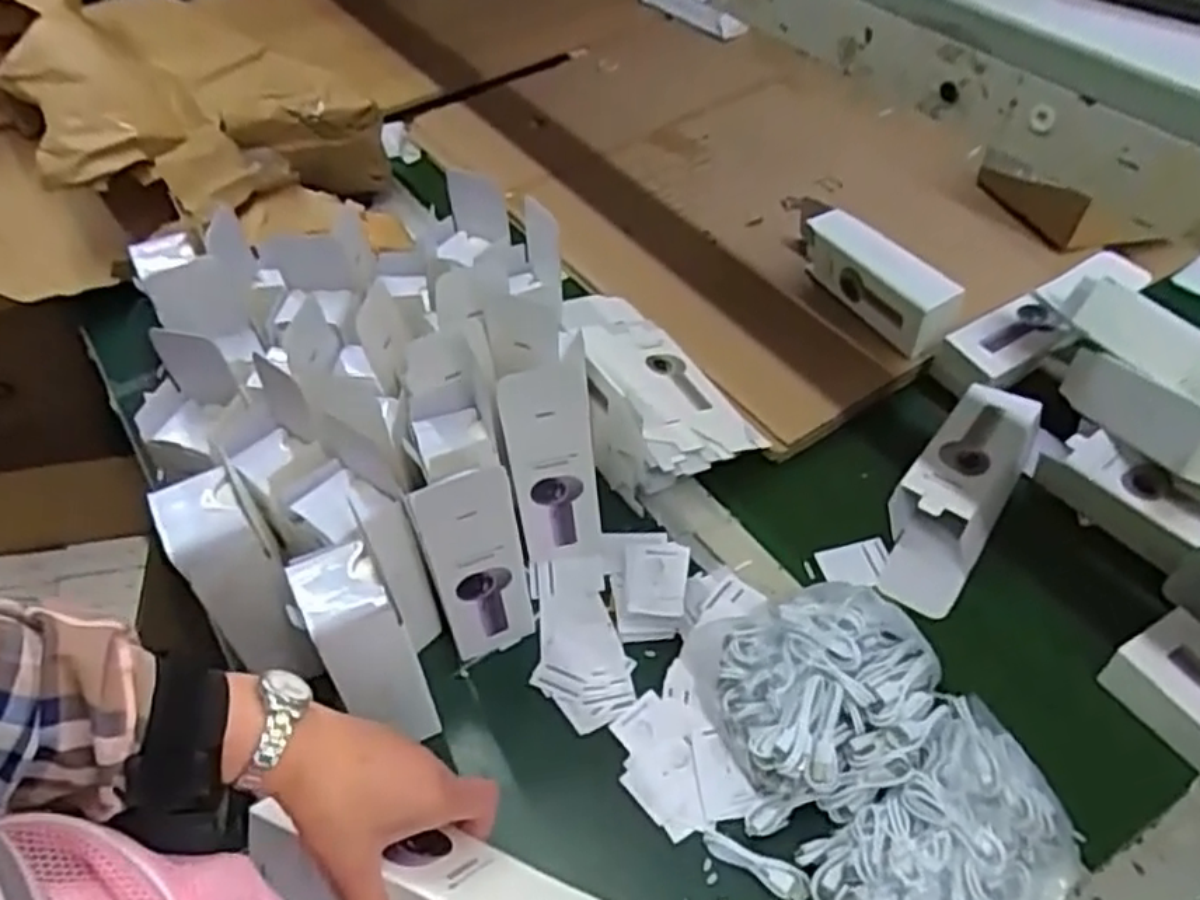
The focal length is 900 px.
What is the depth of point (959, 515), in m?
0.80
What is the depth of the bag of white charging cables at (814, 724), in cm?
68.3
